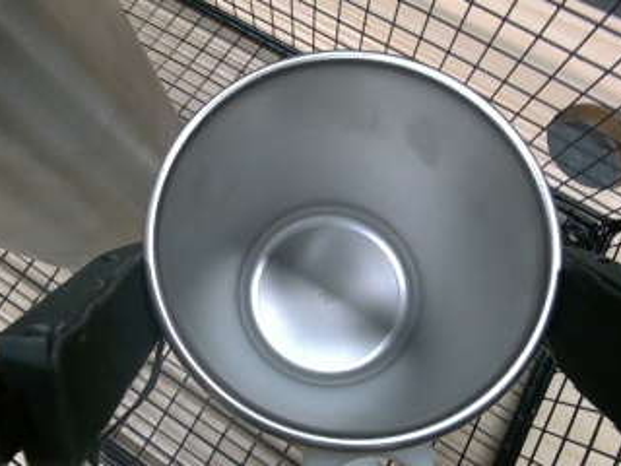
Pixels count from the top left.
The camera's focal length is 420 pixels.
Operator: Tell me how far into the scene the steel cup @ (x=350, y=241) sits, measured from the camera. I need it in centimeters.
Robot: 13.1 cm
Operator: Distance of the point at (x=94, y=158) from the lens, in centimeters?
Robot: 11.6 cm
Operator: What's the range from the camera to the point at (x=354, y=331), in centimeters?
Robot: 12.3 cm
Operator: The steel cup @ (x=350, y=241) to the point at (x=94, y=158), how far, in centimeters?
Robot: 7.7 cm
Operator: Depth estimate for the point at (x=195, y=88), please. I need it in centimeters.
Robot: 22.7 cm
